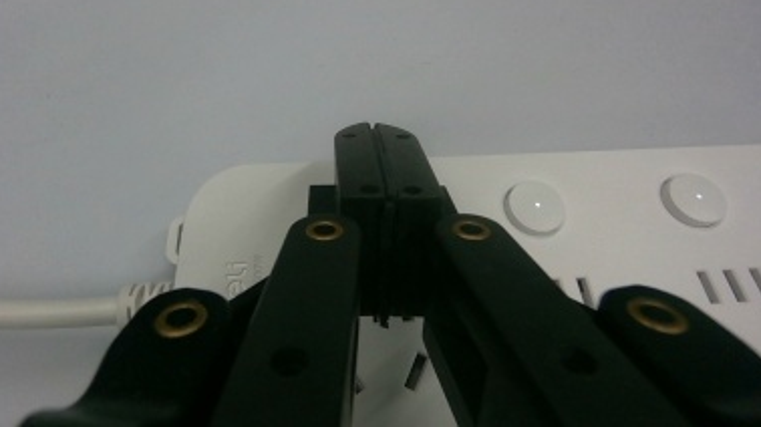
How wide does the hand have to open to take the round button located at (x=532, y=200), in millimetres? Return JSON.
Answer: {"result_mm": 14}
What distance separates the round button located at (x=532, y=200) from the power strip located at (x=625, y=218), in millimetres? Return JSON.
Answer: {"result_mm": 23}
